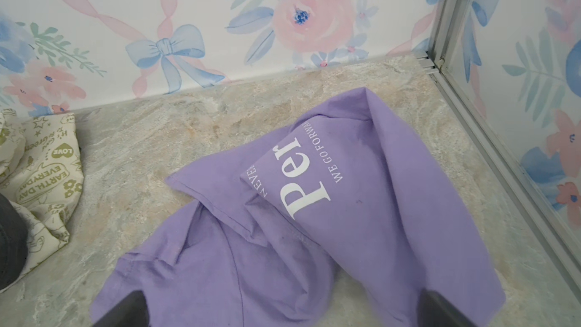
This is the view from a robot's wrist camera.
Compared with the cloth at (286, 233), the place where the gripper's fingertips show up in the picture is lower.
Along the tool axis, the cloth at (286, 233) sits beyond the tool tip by 173 millimetres.
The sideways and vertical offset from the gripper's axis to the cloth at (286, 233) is 5 millimetres to the right and 133 millimetres down.
